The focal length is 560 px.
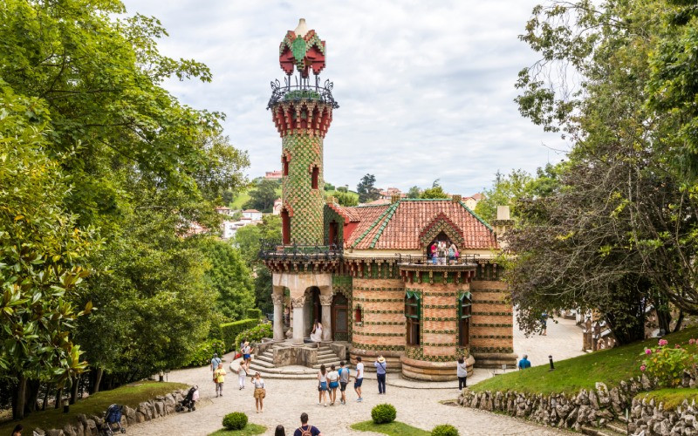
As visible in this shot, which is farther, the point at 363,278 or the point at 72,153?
the point at 363,278

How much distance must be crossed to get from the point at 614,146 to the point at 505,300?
7188 mm

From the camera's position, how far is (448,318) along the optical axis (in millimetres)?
25969

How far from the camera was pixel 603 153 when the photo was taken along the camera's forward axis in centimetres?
1714

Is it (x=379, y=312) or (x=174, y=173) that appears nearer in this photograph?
(x=174, y=173)

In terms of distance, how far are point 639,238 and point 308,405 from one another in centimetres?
1304

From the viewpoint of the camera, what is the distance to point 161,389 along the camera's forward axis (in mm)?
22203

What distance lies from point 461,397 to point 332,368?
502 centimetres

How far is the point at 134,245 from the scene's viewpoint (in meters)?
20.3

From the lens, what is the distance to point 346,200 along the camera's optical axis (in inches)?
2330

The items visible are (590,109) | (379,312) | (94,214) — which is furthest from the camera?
(379,312)

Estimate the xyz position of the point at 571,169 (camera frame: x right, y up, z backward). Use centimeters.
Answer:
(722, 157, -1811)

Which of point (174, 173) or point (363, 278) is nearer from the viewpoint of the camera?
point (174, 173)

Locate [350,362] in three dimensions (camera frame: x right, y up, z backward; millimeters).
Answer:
(67, -7426, -28656)

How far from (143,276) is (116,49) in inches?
357

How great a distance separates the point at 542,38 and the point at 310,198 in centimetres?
1414

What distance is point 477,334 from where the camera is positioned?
28328 millimetres

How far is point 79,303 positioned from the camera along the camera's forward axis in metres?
16.9

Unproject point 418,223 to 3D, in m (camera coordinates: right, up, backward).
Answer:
(3.60, -0.29, -28.95)

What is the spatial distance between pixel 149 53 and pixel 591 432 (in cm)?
1598

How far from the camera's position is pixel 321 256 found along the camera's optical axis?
2914 cm

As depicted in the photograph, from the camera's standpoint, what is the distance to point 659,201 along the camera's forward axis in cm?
1556

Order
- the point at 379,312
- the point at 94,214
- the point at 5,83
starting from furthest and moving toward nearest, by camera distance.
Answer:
1. the point at 379,312
2. the point at 94,214
3. the point at 5,83
